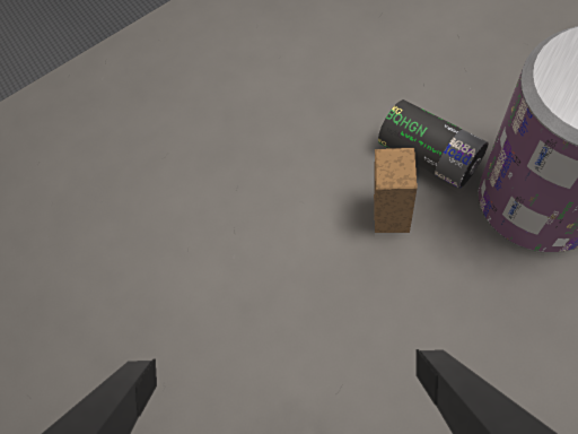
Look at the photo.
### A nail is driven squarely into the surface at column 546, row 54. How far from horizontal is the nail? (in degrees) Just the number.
89

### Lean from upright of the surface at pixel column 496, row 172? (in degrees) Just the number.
0

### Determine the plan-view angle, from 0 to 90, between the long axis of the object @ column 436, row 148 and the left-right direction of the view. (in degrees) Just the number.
40

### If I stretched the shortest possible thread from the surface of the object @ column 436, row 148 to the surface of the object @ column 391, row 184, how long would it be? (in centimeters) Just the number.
1.7

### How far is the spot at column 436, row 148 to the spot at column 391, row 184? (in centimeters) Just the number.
5.8

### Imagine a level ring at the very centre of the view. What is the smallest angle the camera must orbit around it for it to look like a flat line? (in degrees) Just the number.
62

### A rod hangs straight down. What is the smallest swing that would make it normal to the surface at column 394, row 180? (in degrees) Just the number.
0

